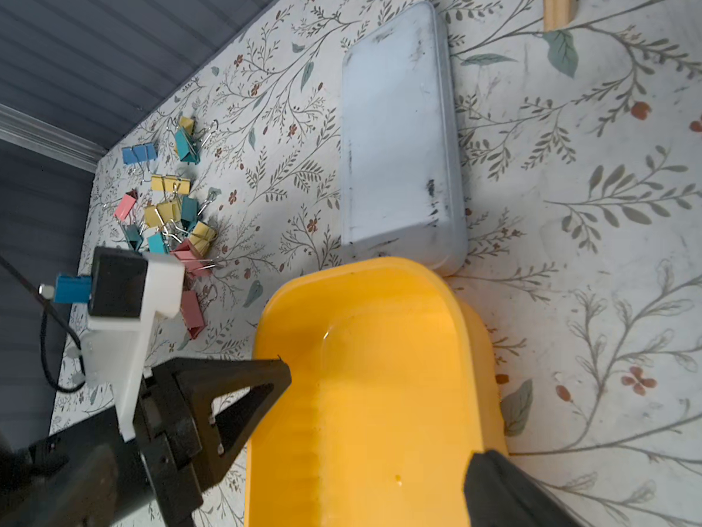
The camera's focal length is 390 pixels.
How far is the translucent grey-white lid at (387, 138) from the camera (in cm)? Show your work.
True size ≈ 9.2 cm
Edge pixels: (341, 139), (457, 137)
Apparent size = sqrt((457 - 341)^2 + (139 - 137)^2) = 116 px
Depth = focal length * true size / apparent size = 390 * 9.2 / 116 = 30.9 cm
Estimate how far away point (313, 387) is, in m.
0.32
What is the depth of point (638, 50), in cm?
22.4
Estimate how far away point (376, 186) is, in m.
0.29
